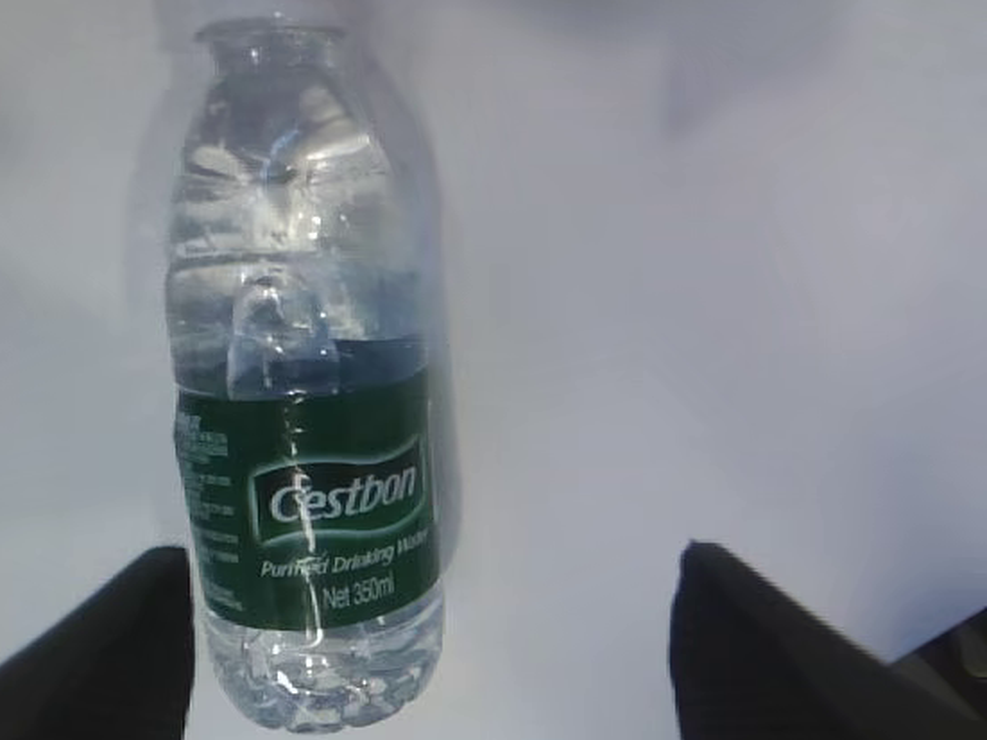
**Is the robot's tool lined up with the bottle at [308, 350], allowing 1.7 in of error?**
yes

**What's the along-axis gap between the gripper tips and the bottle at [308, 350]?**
7.8 cm

